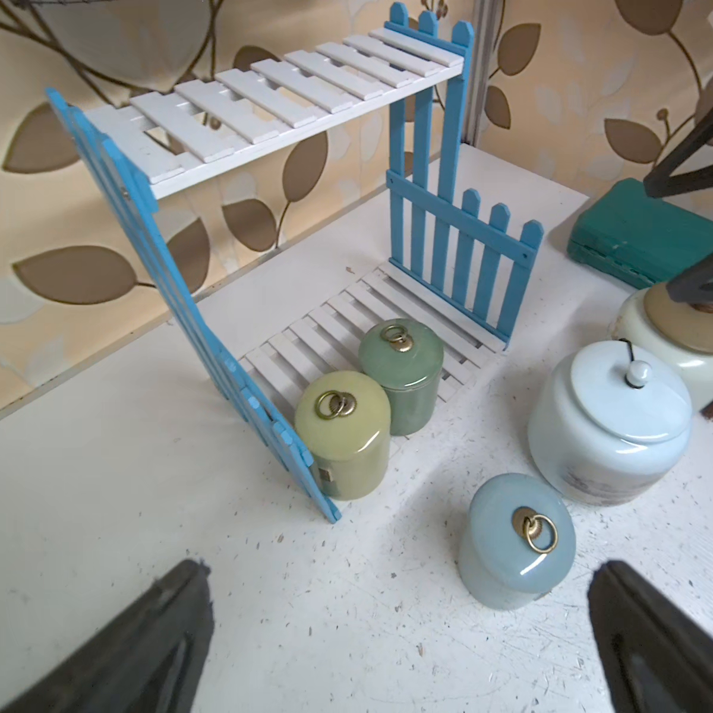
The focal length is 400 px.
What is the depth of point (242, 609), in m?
0.33
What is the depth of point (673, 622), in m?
0.07
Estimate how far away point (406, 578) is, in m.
0.35
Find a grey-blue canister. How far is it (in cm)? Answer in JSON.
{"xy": [517, 543], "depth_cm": 28.2}
